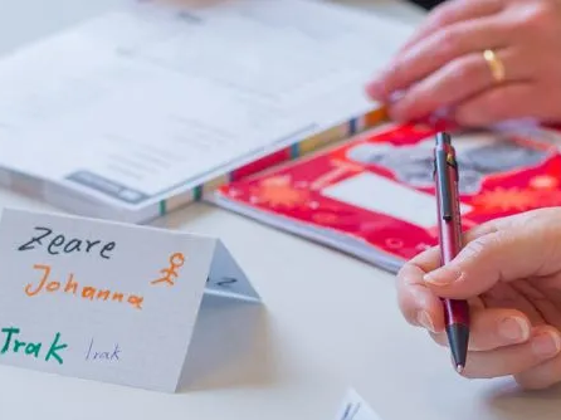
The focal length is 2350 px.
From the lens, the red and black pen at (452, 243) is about 125 centimetres away.
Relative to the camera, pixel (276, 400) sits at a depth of 122 centimetres.
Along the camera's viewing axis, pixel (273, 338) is 128 centimetres out.
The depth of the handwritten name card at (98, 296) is 125 centimetres.
